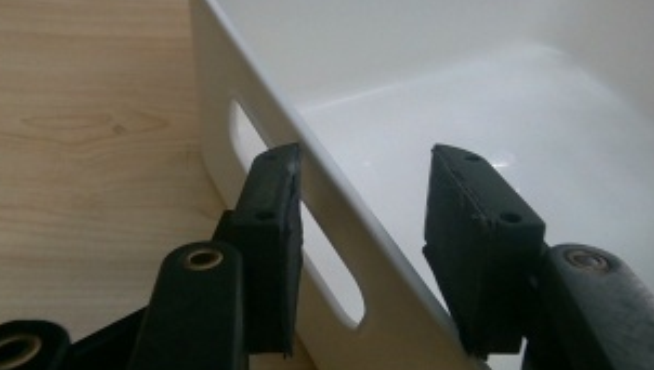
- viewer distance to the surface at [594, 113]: 28.5cm
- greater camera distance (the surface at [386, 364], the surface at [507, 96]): the surface at [507, 96]
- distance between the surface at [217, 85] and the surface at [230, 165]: 3.2cm
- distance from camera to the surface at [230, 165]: 17.6cm
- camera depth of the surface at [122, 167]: 20.1cm
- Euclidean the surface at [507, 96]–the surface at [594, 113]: 5.6cm
